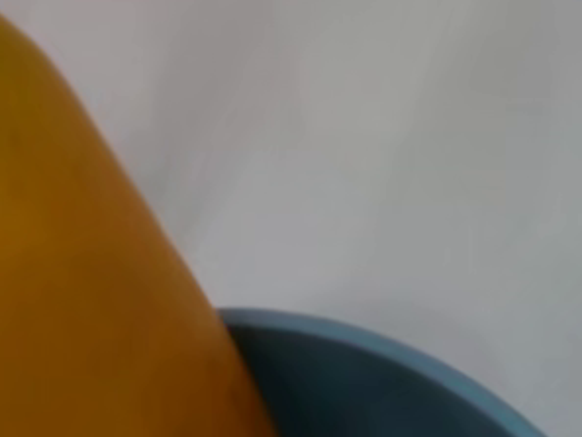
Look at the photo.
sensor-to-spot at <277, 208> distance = 27.8 centimeters
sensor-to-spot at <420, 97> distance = 28.0 centimeters
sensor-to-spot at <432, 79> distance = 28.1 centimeters
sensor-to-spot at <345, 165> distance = 27.7 centimeters
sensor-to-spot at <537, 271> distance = 25.3 centimeters
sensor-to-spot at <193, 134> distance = 29.5 centimeters
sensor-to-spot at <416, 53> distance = 28.5 centimeters
